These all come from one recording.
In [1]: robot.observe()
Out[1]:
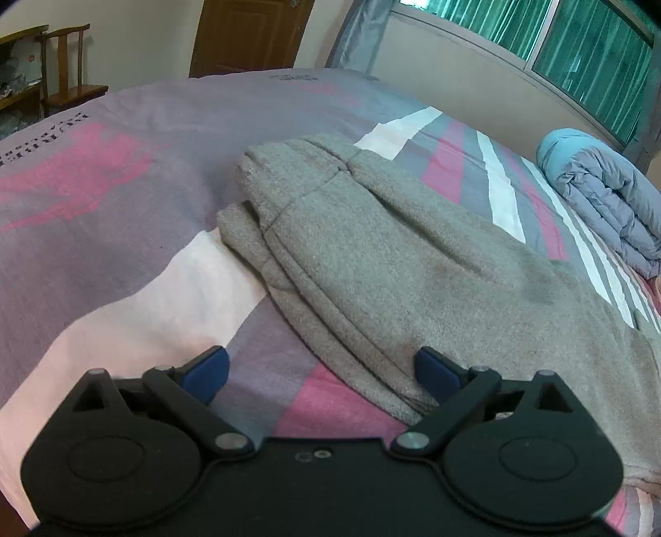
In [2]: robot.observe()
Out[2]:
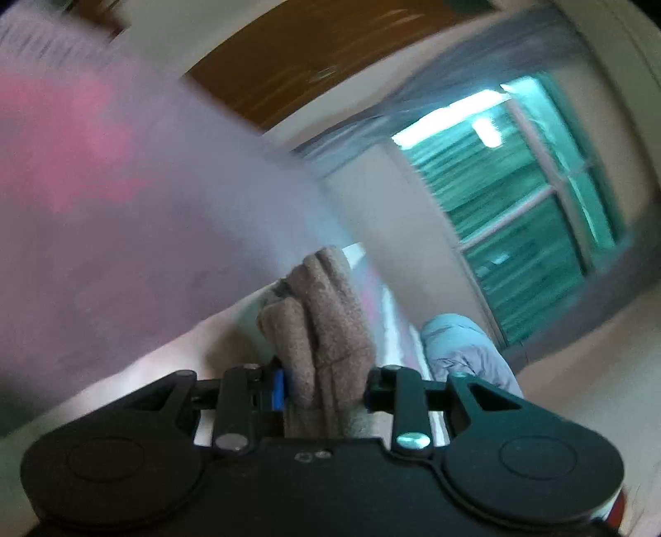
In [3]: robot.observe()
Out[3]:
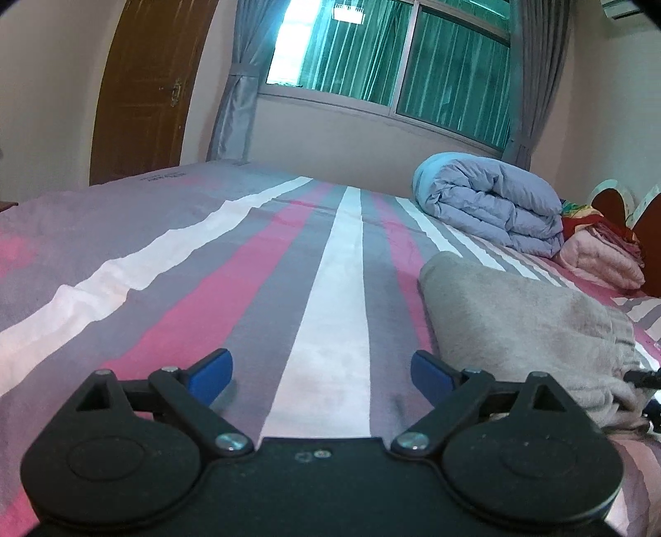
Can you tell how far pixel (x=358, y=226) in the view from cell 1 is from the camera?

~16.6 cm.

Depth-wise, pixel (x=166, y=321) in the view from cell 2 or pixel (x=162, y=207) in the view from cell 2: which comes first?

Pixel (x=166, y=321) in the view from cell 2.

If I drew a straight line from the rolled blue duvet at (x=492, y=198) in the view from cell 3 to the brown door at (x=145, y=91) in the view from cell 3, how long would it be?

~200.8 cm.

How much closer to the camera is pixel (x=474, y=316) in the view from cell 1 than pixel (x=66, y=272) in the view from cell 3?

4.3 cm.

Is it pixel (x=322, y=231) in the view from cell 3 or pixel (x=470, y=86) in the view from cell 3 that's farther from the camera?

Pixel (x=470, y=86) in the view from cell 3.

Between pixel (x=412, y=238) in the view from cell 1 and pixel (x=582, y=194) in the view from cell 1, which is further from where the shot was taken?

Pixel (x=582, y=194) in the view from cell 1.

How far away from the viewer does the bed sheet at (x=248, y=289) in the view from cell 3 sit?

~27.3 cm.

